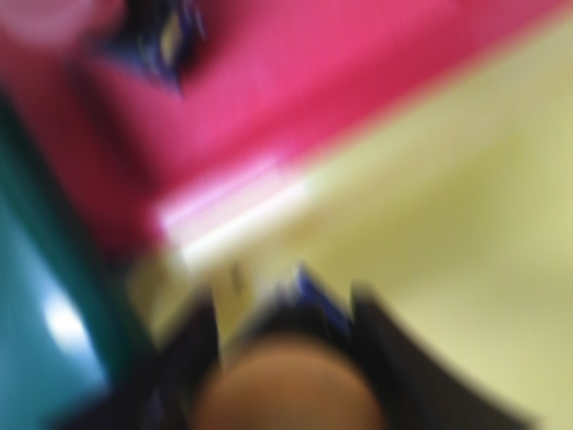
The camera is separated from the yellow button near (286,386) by 76 millimetres.
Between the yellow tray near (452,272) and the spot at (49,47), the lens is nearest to the spot at (49,47).
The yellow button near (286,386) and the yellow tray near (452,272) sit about 128 millimetres from each other.
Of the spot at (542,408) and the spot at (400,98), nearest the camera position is the spot at (400,98).
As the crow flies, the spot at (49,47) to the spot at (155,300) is 90 millimetres.
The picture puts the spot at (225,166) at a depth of 164 millimetres.
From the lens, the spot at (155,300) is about 167 millimetres away.
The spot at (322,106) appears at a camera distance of 159 millimetres.
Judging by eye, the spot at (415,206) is 184 millimetres from the camera.
